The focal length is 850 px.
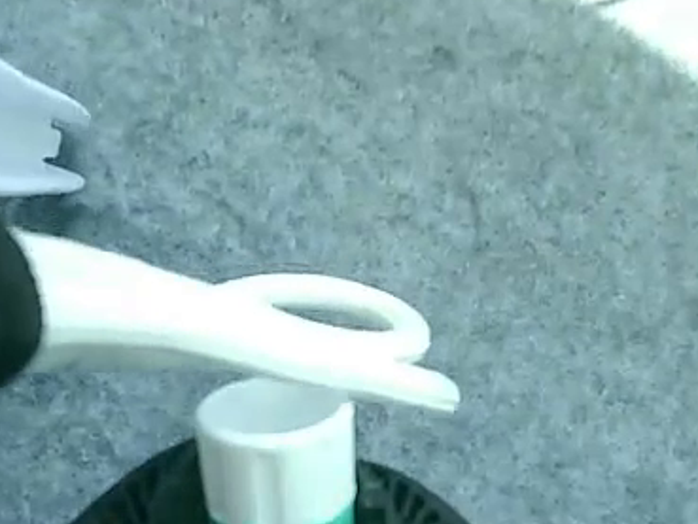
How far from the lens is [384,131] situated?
0.23 meters

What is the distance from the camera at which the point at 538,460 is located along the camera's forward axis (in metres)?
0.22

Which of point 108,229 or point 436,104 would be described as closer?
point 108,229

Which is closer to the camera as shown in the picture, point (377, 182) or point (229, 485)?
point (229, 485)

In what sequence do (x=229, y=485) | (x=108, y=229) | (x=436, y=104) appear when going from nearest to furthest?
(x=229, y=485), (x=108, y=229), (x=436, y=104)

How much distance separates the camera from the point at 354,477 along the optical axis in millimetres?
119

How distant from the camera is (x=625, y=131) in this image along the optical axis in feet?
0.81

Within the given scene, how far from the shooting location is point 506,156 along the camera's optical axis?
23.8 cm

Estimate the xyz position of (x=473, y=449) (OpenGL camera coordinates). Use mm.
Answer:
(32, -49, -220)

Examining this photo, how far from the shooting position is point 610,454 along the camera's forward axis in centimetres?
22.6

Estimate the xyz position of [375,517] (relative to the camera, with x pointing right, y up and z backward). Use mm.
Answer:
(4, -34, -113)

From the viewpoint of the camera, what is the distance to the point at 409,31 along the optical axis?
24.1cm

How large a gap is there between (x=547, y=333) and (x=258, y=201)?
85 millimetres

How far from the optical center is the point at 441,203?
232mm

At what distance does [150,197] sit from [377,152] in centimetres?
6.2

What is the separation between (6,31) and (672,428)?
8.03 inches

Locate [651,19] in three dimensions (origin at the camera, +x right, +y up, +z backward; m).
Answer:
(0.087, 0.069, -0.254)

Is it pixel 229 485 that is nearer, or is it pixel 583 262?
pixel 229 485

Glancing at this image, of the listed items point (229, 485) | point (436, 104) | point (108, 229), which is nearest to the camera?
point (229, 485)

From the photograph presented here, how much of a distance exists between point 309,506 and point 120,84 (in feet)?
0.50

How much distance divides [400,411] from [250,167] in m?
0.07

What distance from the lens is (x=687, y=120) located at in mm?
250

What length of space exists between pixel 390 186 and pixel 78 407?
99mm
